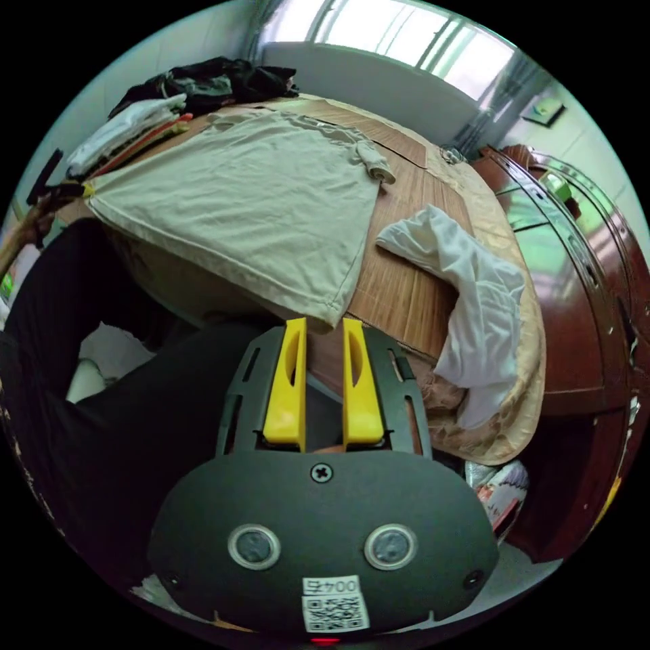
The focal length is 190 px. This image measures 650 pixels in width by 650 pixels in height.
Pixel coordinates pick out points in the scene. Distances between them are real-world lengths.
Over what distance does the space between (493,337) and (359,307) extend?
16.7cm

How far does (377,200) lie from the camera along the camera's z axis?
1.045ft

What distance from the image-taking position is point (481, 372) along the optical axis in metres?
0.176

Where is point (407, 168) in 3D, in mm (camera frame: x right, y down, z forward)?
(269, -527, 456)

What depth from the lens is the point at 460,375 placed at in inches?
7.18

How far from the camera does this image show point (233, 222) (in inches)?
8.24

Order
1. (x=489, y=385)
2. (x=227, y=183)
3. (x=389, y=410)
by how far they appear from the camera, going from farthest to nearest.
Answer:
1. (x=227, y=183)
2. (x=489, y=385)
3. (x=389, y=410)

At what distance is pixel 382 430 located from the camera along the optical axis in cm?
6.0

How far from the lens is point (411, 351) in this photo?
0.709 feet

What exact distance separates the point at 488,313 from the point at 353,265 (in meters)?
0.176

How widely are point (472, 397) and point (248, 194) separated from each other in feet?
1.443

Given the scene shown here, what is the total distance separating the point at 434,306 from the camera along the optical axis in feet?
0.828

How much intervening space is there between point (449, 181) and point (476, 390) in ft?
2.747

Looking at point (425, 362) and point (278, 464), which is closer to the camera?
point (278, 464)

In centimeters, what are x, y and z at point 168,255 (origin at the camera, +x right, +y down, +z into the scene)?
(-22.0, -10.2, 19.8)

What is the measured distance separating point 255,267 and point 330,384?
0.632 feet

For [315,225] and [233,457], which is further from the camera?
[315,225]

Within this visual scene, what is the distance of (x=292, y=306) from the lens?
194mm

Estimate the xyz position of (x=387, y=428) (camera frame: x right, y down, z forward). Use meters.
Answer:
(0.022, 0.036, 0.060)

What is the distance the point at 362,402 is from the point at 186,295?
0.968 feet

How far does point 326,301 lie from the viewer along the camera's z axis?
7.77 inches

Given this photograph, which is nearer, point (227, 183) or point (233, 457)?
point (233, 457)

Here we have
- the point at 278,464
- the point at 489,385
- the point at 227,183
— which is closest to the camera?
the point at 278,464
